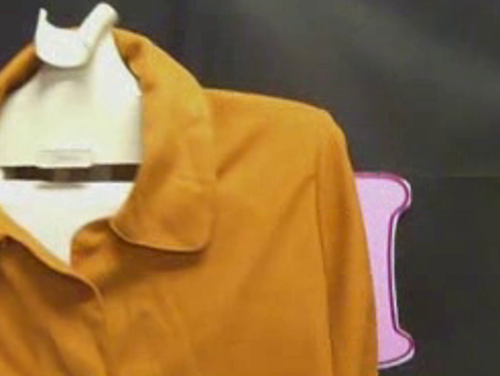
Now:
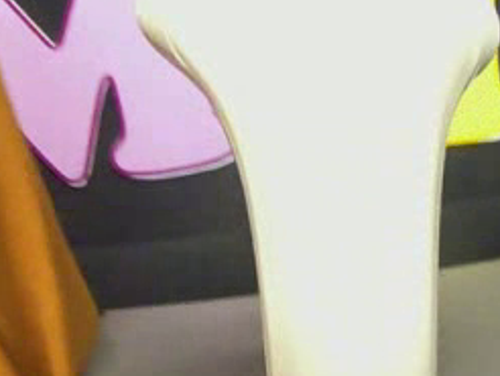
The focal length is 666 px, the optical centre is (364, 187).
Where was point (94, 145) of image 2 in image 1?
hidden
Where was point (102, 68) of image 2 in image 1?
hidden
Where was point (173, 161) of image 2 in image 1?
hidden
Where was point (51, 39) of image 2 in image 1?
hidden
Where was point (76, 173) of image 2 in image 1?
hidden
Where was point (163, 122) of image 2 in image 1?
hidden
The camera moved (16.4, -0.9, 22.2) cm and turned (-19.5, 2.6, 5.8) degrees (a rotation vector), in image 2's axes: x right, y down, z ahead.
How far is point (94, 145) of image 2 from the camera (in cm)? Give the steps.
In image 1: hidden, so can't triangulate
Estimated depth ≈ 70.4 cm
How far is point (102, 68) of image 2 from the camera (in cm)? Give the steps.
In image 1: hidden, so can't triangulate
Estimated depth ≈ 66.6 cm
